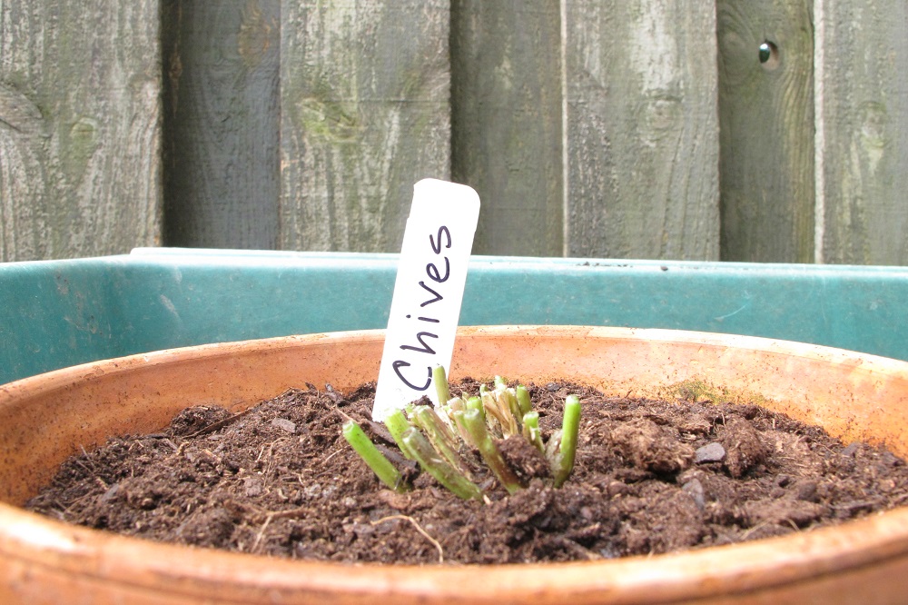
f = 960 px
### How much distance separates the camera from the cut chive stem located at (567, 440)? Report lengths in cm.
Around 24.6cm.

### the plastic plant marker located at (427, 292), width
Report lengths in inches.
roughly 0.9in

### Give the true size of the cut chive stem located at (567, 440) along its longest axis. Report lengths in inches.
About 0.9in.

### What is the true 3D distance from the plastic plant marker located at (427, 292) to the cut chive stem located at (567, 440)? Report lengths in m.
About 0.079m, straight-line.

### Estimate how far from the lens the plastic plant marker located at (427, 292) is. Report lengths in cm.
The depth is 30.4cm.

